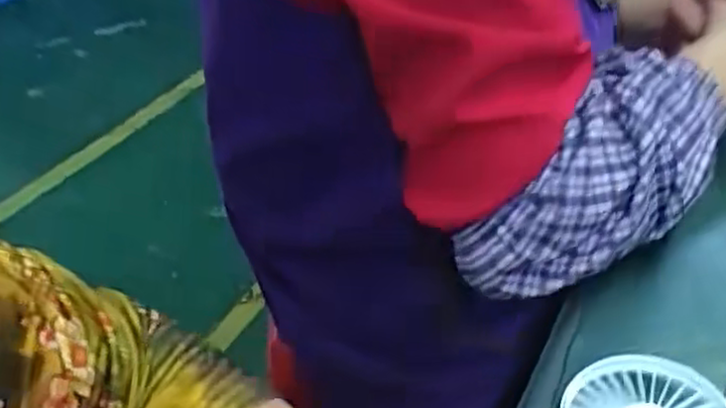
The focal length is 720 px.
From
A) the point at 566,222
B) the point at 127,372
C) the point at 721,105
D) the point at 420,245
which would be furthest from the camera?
the point at 420,245

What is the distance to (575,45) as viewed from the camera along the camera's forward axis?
1.238 feet

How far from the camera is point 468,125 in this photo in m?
0.38

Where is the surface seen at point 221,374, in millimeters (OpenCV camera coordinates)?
(-63, 78, 333)

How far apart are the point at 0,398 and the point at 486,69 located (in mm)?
252

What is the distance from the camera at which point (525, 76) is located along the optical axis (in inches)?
15.13

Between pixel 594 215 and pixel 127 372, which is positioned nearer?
pixel 127 372

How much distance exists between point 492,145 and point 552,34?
65mm

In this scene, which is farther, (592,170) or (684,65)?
(684,65)

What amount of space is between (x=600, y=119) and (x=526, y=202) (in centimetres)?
6.3

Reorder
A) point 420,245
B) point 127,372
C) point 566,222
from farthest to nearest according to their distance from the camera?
point 420,245 > point 566,222 > point 127,372

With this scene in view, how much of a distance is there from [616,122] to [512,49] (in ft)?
0.32

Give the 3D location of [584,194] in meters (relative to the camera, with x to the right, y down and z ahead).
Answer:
(0.121, -0.005, 0.378)

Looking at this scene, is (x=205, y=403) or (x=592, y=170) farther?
(x=592, y=170)

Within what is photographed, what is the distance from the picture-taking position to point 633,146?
1.333 feet

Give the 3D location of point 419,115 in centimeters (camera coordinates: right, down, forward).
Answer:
(3.3, -4.9, 40.5)

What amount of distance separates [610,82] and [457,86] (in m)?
0.12

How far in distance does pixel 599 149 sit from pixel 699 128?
86 mm

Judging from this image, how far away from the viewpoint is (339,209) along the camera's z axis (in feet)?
1.73

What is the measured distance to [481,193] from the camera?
0.40m

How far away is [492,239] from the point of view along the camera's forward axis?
403mm

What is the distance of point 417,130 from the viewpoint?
1.322 ft

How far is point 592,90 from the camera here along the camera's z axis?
1.383ft
